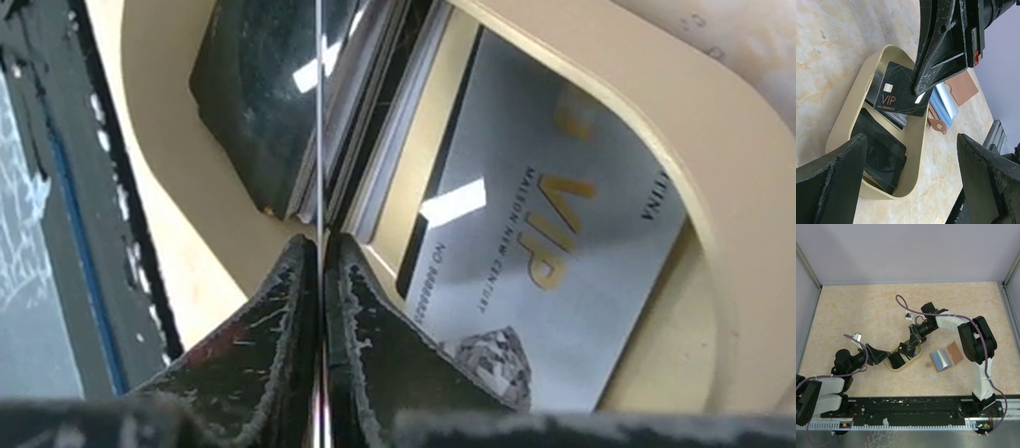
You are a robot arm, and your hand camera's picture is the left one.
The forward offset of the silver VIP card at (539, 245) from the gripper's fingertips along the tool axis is 0.8 cm.
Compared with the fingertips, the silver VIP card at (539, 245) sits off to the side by 4.4 cm right.
